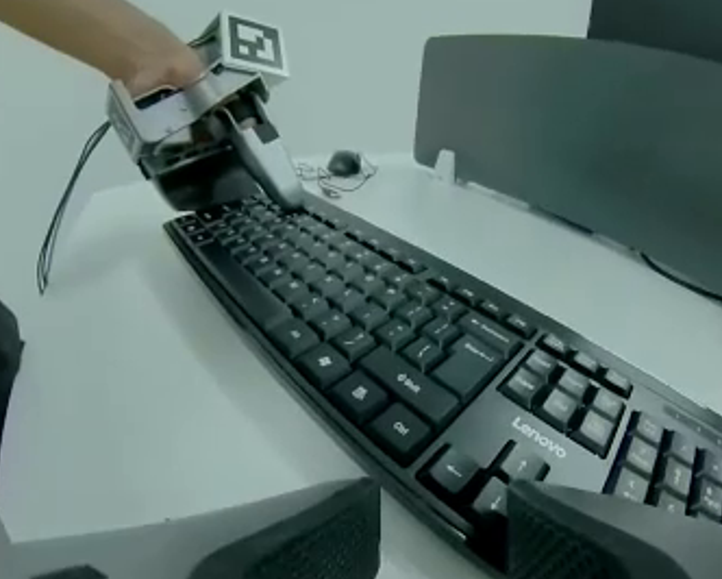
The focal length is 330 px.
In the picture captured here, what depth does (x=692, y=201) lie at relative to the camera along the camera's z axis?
243mm

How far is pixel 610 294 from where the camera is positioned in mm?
256

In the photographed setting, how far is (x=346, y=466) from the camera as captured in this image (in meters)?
0.137

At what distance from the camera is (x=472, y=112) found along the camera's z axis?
19.24 inches

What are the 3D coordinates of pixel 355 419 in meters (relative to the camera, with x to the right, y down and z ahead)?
(-0.004, 0.052, 0.129)

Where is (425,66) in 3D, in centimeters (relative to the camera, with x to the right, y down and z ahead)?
(9.8, -41.6, 54.9)

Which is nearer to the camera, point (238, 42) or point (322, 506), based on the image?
point (322, 506)

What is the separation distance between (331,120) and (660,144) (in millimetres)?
675

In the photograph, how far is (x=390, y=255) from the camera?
218 millimetres

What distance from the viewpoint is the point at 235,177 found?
0.981ft

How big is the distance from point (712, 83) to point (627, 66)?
0.100 meters

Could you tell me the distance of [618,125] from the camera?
0.296m

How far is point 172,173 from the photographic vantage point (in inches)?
10.52

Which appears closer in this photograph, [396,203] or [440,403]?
[440,403]

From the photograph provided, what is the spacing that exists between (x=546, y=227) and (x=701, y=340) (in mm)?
258

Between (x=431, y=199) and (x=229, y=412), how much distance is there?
0.413 meters

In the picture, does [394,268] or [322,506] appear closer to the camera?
[322,506]
